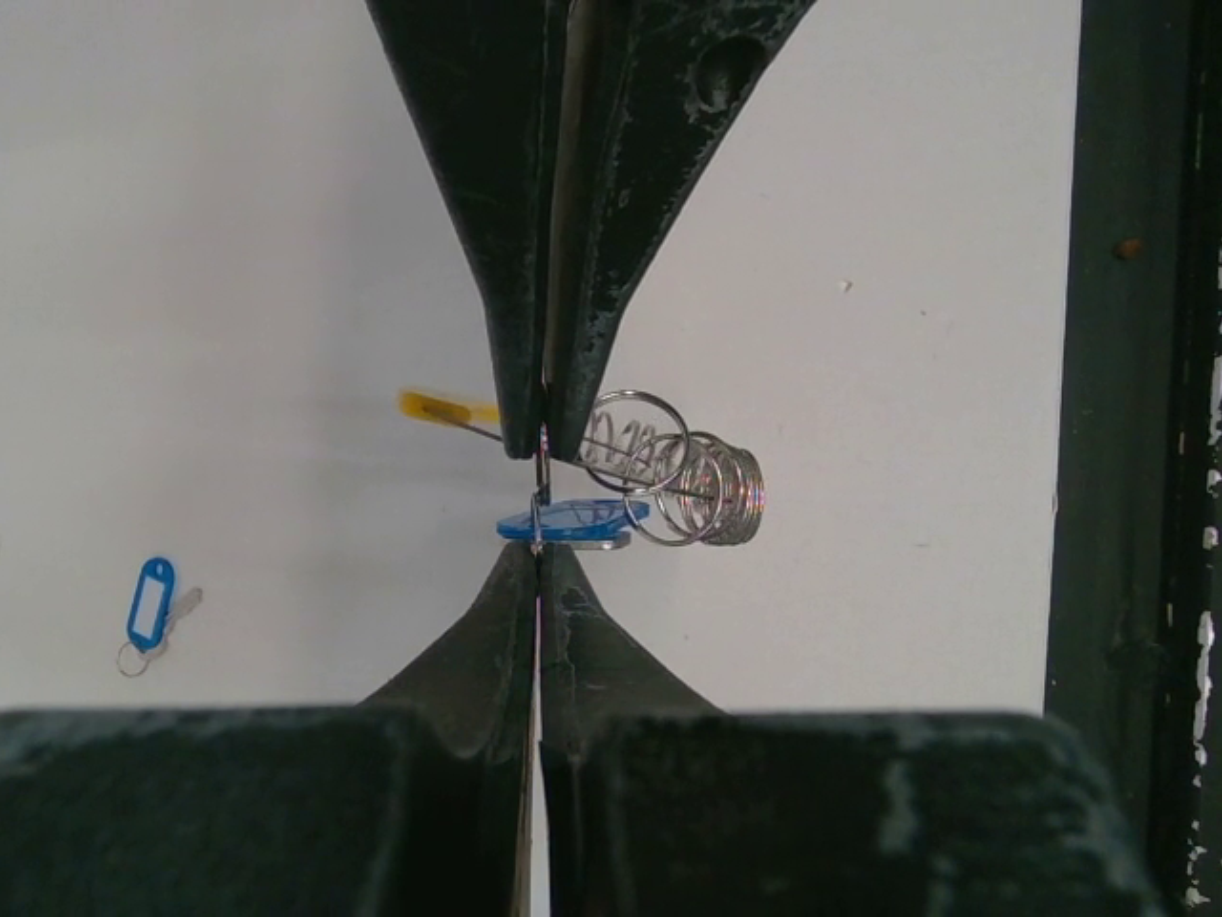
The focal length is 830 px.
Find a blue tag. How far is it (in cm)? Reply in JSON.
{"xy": [153, 593], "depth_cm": 42.0}
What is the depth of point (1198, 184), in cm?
26.3
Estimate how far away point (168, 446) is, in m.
0.421
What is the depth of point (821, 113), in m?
0.300
